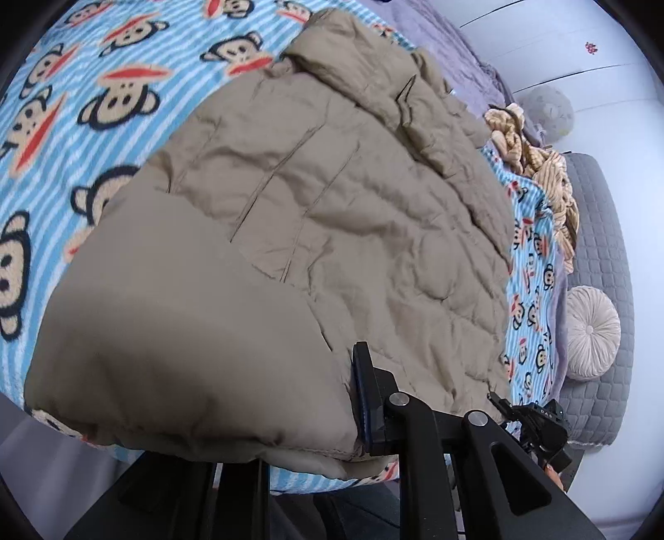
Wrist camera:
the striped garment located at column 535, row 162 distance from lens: 61.5 centimetres.
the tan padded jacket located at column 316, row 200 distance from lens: 17.1 centimetres.
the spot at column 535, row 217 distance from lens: 61.0 centimetres.
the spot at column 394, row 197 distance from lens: 20.6 centimetres.
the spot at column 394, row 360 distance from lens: 18.6 centimetres.
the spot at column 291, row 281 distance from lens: 15.8 centimetres.
